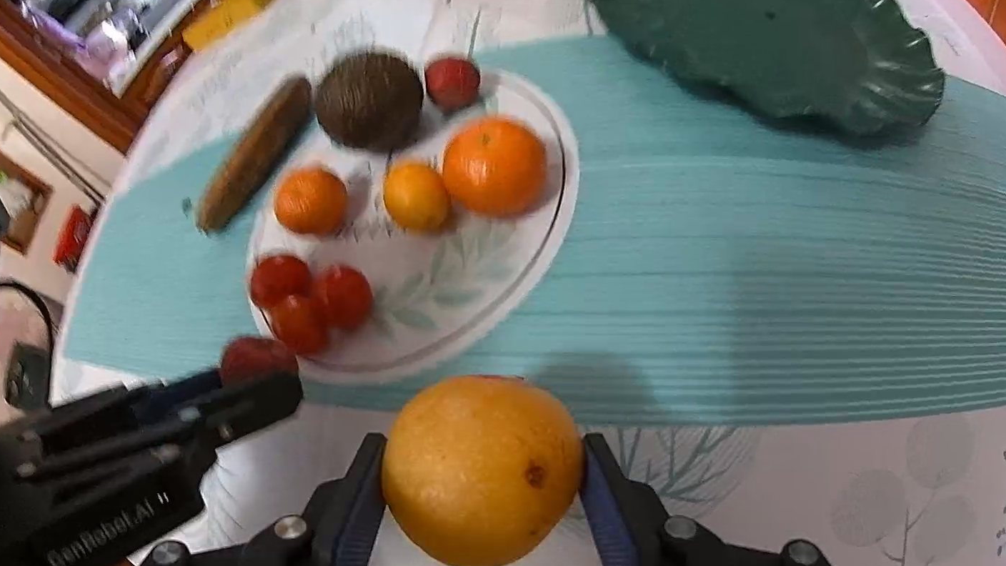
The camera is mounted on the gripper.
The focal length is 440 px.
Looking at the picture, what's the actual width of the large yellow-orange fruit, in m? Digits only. 0.048
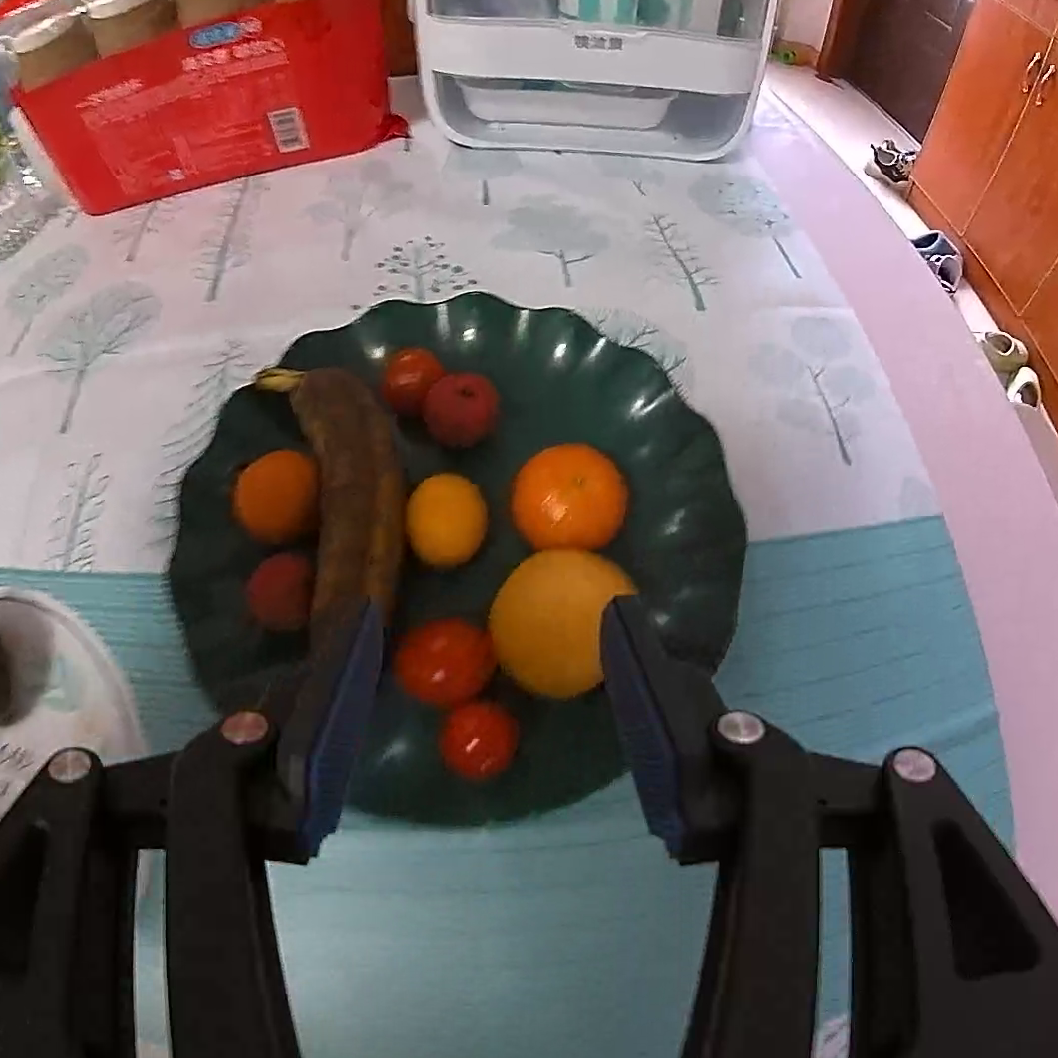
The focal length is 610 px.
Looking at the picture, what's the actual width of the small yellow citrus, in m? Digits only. 0.031
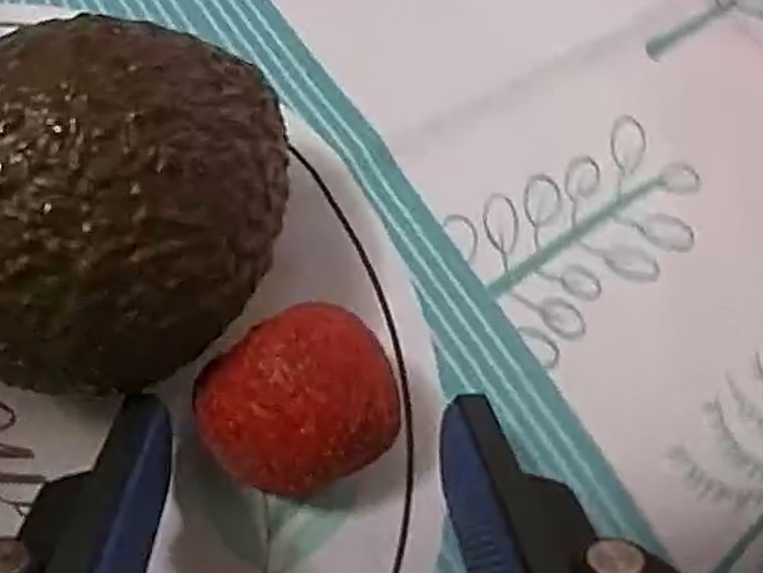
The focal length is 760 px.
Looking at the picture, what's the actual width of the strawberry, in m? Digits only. 0.032
